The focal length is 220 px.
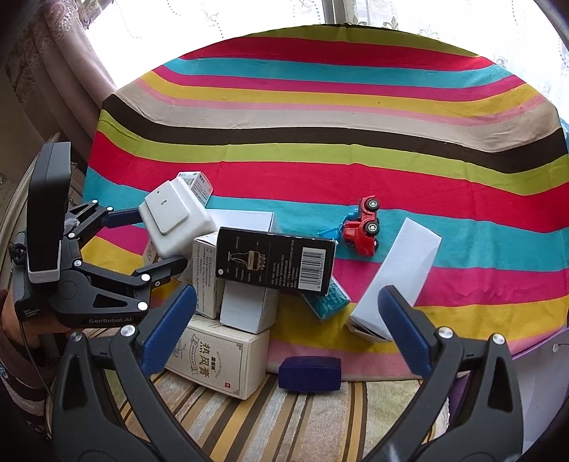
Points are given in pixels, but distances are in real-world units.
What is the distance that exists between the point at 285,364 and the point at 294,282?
0.238ft

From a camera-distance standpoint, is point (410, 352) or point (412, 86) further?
point (412, 86)

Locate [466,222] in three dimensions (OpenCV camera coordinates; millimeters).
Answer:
(212, 2, 198)

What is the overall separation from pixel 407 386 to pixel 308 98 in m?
0.466

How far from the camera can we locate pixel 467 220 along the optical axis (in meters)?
0.199

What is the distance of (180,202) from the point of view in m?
0.189

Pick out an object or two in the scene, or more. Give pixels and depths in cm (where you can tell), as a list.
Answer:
- tall white carton (398, 278): 12.7 cm
- red toy truck (363, 227): 18.6 cm
- small teal box (328, 298)
- barcode (312, 269): 13.7 cm

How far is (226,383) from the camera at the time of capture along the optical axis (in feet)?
0.395

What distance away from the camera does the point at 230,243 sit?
151mm

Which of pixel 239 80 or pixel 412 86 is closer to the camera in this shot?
pixel 412 86

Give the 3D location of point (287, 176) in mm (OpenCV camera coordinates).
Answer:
(-1, -58, 280)

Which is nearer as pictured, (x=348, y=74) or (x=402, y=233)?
(x=402, y=233)

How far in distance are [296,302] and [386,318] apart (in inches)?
4.27

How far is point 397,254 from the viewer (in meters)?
0.135

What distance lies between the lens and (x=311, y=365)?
0.139 m

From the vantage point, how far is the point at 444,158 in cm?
25.4

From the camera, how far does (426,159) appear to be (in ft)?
0.846

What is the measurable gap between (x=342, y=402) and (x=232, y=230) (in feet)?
0.524
